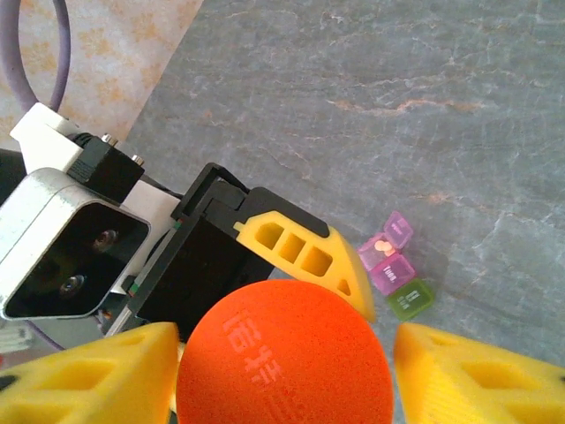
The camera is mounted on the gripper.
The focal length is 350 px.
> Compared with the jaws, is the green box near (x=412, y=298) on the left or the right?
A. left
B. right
B. right
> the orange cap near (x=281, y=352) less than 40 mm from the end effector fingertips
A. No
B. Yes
B. Yes
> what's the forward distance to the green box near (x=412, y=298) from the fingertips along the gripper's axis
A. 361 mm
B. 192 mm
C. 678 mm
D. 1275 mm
B. 192 mm
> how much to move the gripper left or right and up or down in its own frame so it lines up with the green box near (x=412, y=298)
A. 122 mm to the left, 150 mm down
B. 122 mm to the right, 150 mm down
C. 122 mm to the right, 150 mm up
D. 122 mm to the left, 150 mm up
B. 122 mm to the right, 150 mm down
